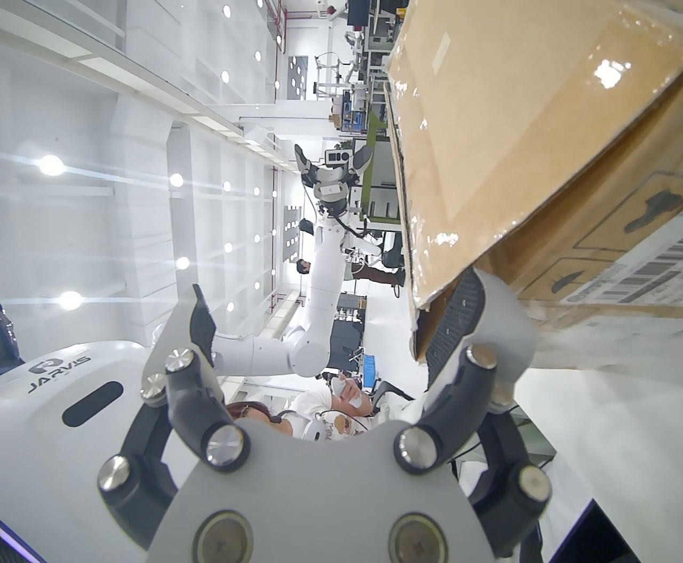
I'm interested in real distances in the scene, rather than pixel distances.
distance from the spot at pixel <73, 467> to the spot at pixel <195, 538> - 0.325 metres
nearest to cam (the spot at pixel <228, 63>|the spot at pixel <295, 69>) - The spot at pixel <228, 63>
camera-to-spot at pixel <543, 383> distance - 0.272 metres
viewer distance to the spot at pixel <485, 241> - 0.086 metres
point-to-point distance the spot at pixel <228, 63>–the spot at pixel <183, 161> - 2.201 metres
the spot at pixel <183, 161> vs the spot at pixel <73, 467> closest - The spot at pixel <73, 467>
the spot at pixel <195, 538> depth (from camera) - 0.041 metres
